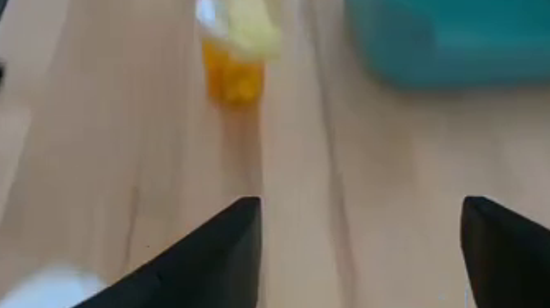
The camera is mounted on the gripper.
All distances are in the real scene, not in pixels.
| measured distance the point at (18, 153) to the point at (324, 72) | 19.9 centimeters |
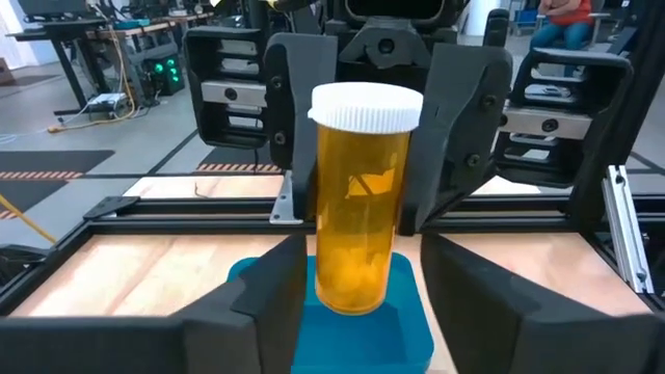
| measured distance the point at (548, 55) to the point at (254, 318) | 14.8 centimeters |
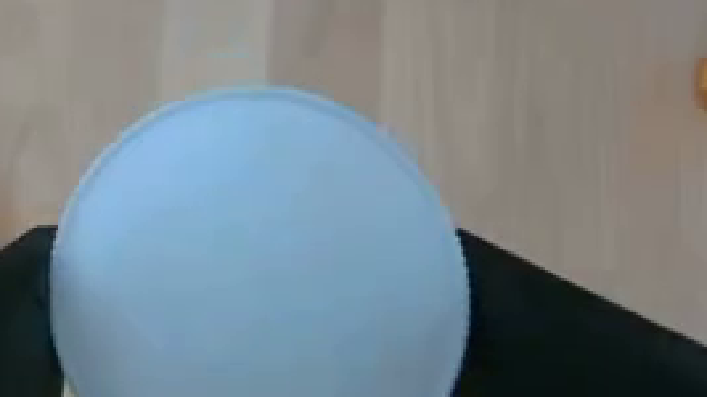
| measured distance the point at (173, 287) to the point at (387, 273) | 2.2 centimeters |
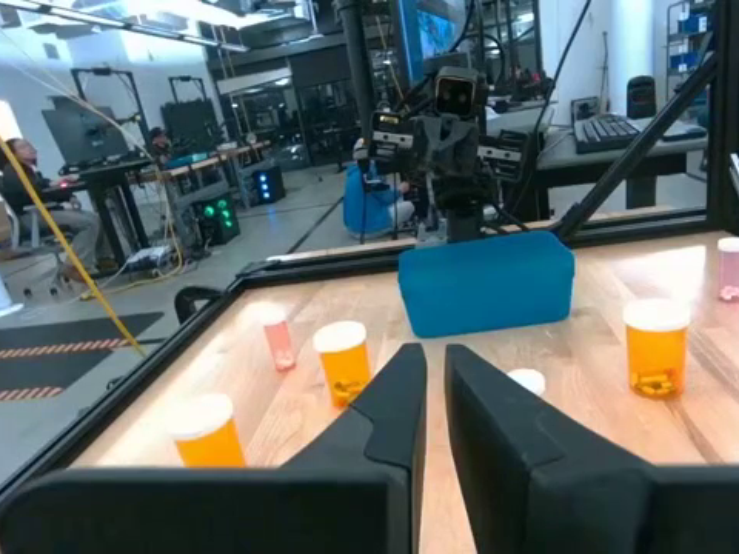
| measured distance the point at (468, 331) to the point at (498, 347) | 4.4 centimeters |
